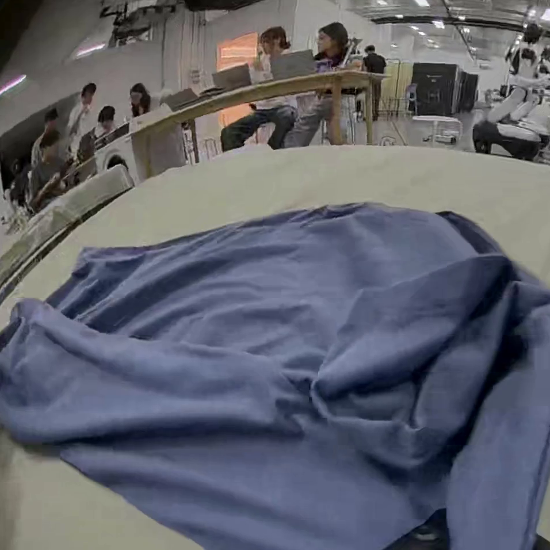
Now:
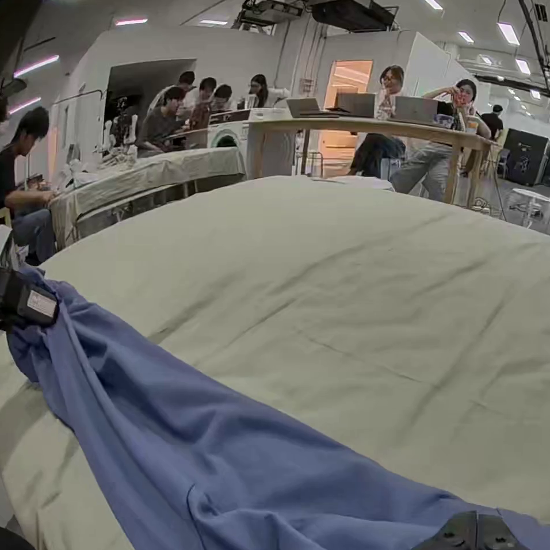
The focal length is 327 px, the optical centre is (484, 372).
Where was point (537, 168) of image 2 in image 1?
[450, 97]
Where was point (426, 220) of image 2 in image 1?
[277, 169]
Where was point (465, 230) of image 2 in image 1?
[318, 166]
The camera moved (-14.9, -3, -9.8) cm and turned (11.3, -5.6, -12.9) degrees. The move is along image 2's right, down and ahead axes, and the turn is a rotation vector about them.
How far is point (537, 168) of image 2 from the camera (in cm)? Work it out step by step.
Same point in image 1: (450, 97)
Lens distortion: too large to triangulate
Depth by eye: about 675.1 cm
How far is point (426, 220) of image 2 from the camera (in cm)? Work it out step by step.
Same point in image 1: (277, 169)
Lens distortion: too large to triangulate
Depth by eye: about 73.9 cm
